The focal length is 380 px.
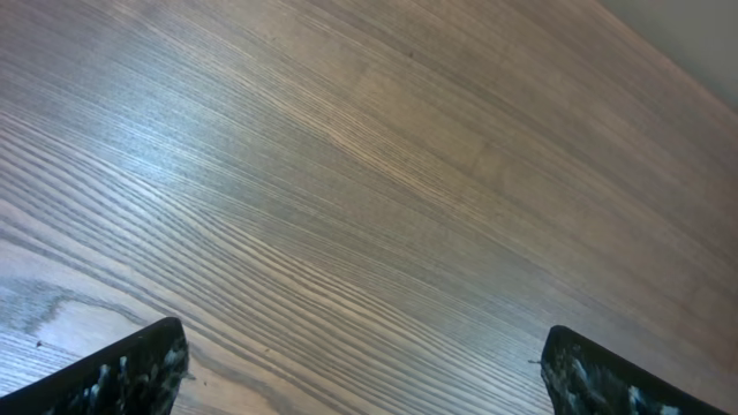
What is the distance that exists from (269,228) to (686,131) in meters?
0.608

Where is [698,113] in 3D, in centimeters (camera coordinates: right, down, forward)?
(49.4, -14.3, 55.7)

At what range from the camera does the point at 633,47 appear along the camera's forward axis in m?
0.533

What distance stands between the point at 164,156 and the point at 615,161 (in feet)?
1.781

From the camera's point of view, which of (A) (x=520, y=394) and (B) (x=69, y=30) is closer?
(B) (x=69, y=30)

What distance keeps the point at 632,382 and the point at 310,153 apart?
345 millimetres

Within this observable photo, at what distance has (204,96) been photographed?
1.177 ft

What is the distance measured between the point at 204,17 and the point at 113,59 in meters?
0.093

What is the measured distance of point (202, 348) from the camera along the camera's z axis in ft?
1.097

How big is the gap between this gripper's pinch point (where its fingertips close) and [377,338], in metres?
0.302

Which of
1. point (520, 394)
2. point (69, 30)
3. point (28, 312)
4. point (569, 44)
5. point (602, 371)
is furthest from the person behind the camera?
point (569, 44)

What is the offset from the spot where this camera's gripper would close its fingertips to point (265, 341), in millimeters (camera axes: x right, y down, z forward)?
(-97, 91, 255)

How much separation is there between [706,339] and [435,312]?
0.415 meters

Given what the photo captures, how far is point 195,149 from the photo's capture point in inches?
13.81

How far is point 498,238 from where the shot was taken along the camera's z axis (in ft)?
1.426

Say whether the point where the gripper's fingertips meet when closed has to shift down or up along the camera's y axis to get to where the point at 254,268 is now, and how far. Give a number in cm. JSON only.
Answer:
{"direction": "down", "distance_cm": 2.3}

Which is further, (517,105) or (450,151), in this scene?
(517,105)

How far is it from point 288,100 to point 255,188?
0.317ft

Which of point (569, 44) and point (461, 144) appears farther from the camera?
point (569, 44)

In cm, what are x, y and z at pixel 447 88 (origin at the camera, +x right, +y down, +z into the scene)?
(9.1, -14.1, 43.7)

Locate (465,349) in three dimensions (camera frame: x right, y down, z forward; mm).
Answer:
(104, 154, 407)

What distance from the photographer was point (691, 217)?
1.737ft

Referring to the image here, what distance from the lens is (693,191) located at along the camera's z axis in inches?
21.12

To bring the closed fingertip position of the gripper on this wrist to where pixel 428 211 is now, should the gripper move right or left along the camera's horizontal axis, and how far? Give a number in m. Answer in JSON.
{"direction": "right", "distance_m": 0.065}

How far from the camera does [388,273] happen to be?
1.285 ft

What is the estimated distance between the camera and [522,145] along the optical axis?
0.459m

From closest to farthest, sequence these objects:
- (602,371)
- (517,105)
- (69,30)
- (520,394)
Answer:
(602,371) < (69,30) < (520,394) < (517,105)
